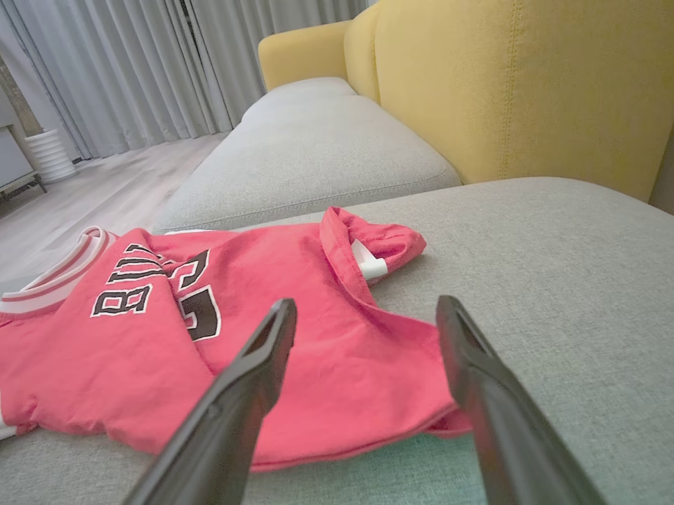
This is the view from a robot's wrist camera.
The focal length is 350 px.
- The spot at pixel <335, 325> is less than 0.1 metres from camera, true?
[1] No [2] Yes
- 1
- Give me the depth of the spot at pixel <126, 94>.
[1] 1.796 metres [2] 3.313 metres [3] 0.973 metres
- 2
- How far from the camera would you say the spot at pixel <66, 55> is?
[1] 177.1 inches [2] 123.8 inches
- 2
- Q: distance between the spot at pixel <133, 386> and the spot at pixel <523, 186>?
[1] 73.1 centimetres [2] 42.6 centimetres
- 2
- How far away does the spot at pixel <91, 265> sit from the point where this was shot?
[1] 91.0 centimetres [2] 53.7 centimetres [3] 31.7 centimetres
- 3
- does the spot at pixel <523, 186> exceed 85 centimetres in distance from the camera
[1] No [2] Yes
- 1
